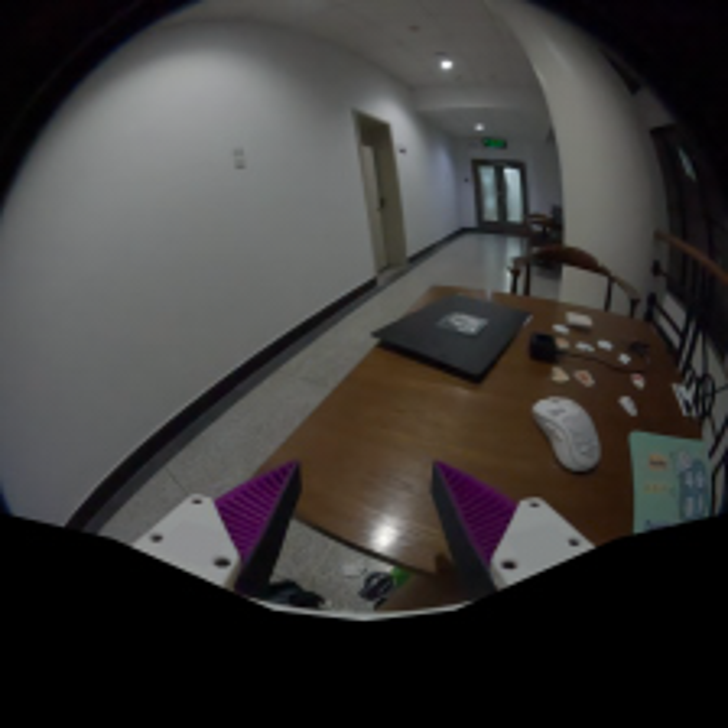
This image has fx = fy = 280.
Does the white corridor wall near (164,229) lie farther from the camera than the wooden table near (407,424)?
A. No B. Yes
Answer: B. Yes
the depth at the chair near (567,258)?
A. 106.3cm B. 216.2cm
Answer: A. 106.3cm
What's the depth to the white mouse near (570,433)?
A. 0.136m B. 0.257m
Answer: B. 0.257m
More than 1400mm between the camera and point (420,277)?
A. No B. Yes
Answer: B. Yes
